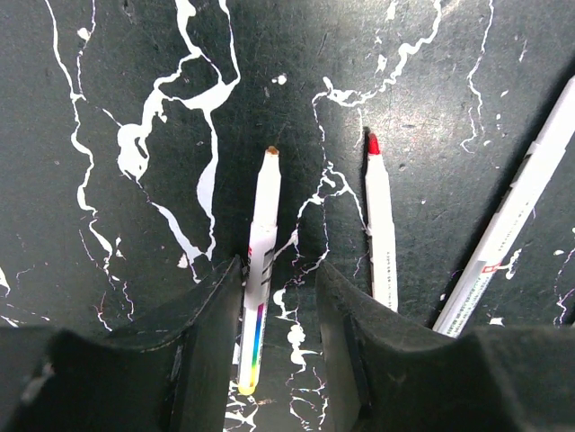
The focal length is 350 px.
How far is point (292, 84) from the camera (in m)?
0.113
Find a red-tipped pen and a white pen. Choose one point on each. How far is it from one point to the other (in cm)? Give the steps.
Red-tipped pen: at (372, 144), depth ~ 11.8 cm
White pen: at (545, 152), depth ~ 11.8 cm
Difference across the image ~ 5.9 cm
Depth difference = 11.8 - 11.8 = 0.0 cm
Straight-line distance = sqrt(difference across the image**2 + depth difference**2) = sqrt(5.9**2 + 0.0**2) = 5.9 cm
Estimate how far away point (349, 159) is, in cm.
12.6
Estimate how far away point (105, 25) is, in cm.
10.4
